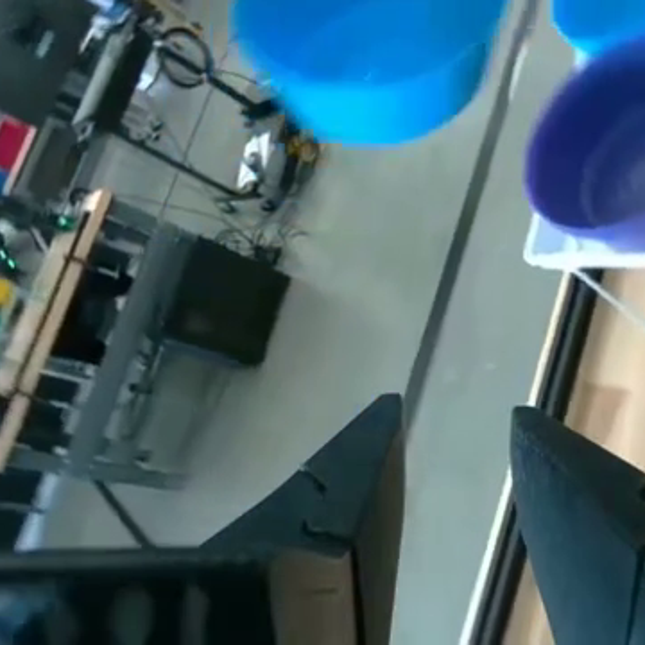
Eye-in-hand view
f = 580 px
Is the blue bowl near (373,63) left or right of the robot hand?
Left.
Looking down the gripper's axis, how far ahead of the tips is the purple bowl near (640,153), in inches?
10.0 inches.
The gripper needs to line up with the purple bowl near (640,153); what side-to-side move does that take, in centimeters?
Right 12.6 centimeters.
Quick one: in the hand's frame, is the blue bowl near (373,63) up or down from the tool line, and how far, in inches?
Up 3.1 inches.
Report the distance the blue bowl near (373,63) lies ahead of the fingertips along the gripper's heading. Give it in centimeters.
18.0 centimeters.
